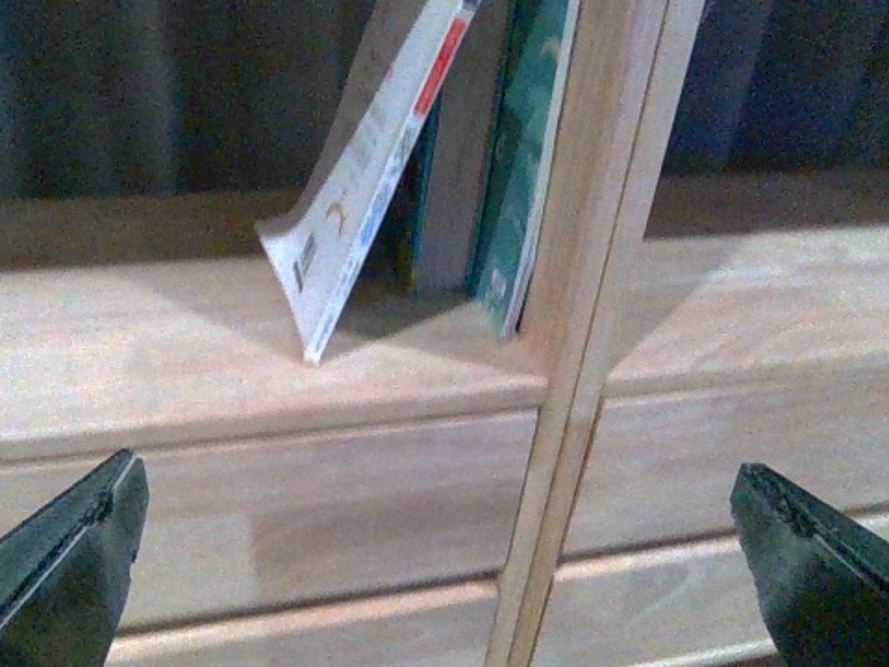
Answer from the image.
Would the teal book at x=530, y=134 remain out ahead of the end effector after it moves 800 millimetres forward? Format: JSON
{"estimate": false}
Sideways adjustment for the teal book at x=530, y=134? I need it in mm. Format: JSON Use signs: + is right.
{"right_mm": 76}
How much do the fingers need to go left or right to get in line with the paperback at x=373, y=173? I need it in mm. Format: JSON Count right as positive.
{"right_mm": -7}
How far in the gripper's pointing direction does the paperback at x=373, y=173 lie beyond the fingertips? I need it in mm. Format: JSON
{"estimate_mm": 292}
